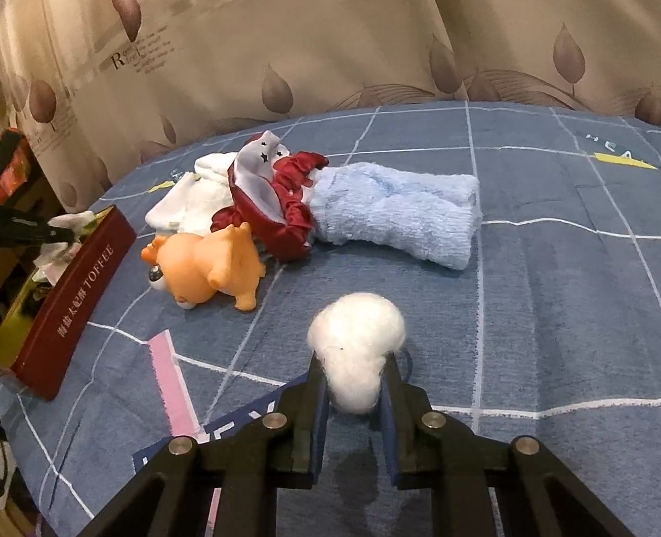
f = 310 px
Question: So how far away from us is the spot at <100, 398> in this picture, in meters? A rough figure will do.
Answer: 0.16 m or so.

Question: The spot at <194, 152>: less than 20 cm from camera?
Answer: nope

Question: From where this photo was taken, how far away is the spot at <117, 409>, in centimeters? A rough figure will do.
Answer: Maybe 15 cm.

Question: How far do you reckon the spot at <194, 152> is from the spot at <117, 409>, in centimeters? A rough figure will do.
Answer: roughly 49 cm

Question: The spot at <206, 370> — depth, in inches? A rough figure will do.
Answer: 6 in.

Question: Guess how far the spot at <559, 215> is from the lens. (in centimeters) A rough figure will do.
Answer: I'd estimate 17 cm.

